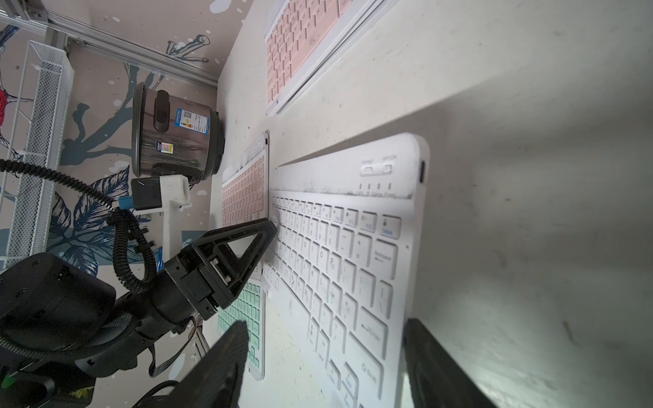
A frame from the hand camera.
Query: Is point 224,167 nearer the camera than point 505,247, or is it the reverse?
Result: point 505,247
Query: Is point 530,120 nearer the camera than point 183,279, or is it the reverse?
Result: point 530,120
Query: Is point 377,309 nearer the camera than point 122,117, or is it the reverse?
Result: point 377,309
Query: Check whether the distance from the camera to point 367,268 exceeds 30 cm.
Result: nope
